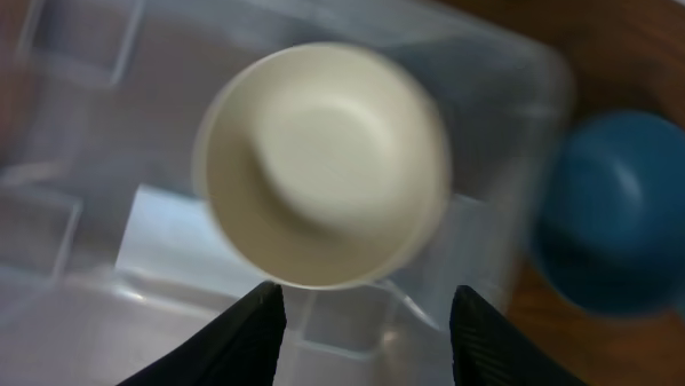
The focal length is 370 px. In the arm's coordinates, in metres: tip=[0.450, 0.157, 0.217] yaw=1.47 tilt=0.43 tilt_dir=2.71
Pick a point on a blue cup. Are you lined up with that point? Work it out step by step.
Blue cup: pixel (629, 212)
Going straight down, the gripper lands at: (329, 224)
Gap right in the image: about 0.293 m
Gap up in the image: about -0.003 m
Image right, in the arm's axes = (cos(yaw), sin(yaw)) = (cos(1.47), sin(1.47)) = (0.101, 0.995)
Image up, in the arm's axes = (-sin(yaw), cos(yaw)) = (-0.995, 0.101)
Move = gap right * image right + gap up * image up = 0.293 * (0.101, 0.995) + (-0.003) * (-0.995, 0.101) = (0.033, 0.291) m
New position = tip + move = (0.450, 0.157) + (0.033, 0.291) = (0.483, 0.448) m
Length of the move = sqrt(0.033^2 + 0.291^2) = 0.293 m
Lined up (within 0.02 m)? 0.293 >= 0.02, so no
